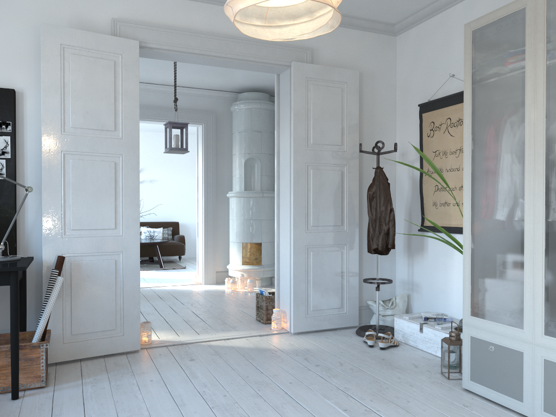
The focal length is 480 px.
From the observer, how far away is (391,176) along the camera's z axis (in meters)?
4.63

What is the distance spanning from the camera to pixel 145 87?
21.6 ft

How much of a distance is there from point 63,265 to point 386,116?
3.11 metres

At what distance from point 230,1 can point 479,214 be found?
4.61m

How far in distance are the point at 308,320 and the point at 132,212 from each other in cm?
175

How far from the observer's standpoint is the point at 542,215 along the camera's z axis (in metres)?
2.39

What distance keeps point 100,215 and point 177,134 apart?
6.26 feet

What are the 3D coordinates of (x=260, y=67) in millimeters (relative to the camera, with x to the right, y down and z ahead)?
(-148, -1298, 4159)

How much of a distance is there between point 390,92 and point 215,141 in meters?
3.10

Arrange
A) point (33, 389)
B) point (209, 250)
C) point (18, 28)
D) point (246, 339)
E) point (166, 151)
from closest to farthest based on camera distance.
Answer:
point (33, 389), point (18, 28), point (246, 339), point (166, 151), point (209, 250)

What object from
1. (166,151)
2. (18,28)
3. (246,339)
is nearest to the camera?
(18,28)

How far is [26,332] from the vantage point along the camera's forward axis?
3.13 meters

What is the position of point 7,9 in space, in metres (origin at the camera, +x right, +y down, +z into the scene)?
(-1.87, -1.44, 3.33)

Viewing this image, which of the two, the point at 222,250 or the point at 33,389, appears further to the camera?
the point at 222,250

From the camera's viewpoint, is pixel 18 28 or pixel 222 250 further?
pixel 222 250

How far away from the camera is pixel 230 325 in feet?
14.8

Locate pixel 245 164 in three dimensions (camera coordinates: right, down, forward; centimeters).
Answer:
(-46, -75, 676)

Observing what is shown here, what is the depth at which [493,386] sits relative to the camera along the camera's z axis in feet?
8.79

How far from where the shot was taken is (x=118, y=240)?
3.55 m

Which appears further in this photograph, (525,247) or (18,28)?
(18,28)

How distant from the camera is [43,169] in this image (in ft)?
10.7

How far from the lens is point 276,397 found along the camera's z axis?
2771 millimetres

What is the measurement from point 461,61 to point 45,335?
12.1ft
